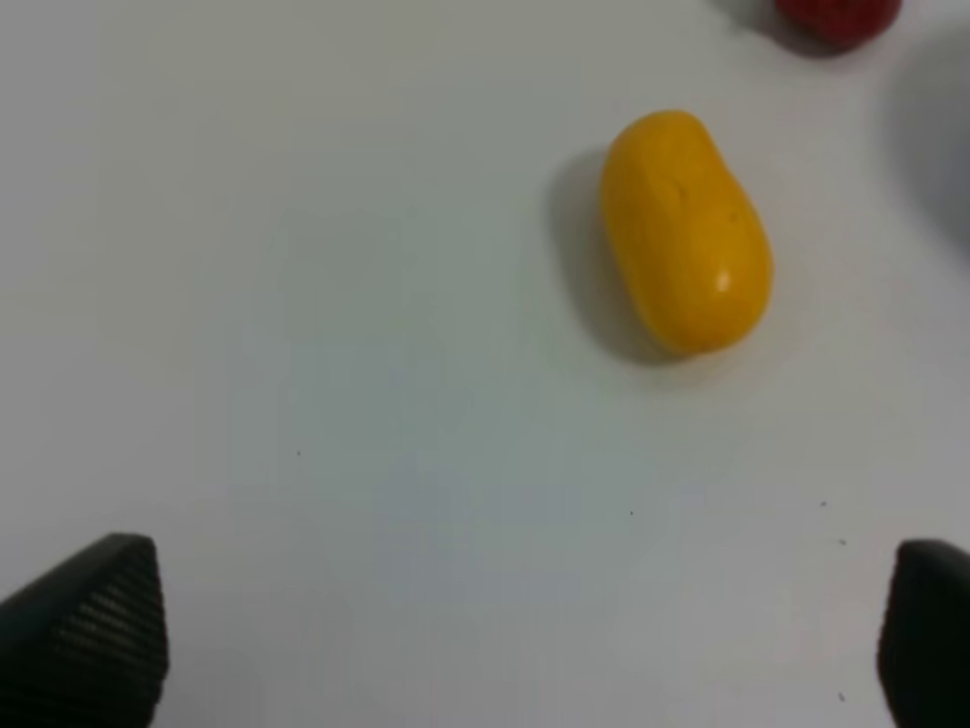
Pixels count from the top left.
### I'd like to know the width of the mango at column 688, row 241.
Close to 5.7 centimeters.

